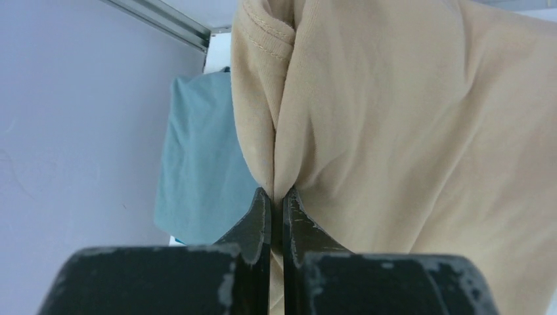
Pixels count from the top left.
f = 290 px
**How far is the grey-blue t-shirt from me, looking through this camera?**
35.3 centimetres

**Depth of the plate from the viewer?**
not in frame

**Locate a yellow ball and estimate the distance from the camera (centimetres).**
not in this picture

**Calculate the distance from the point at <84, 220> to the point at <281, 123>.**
38.9 centimetres

